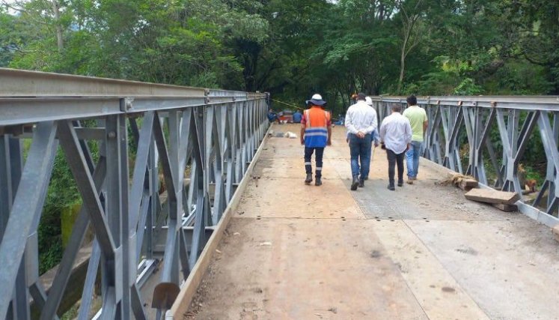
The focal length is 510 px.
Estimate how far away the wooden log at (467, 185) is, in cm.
774.4
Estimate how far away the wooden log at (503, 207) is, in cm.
645.7
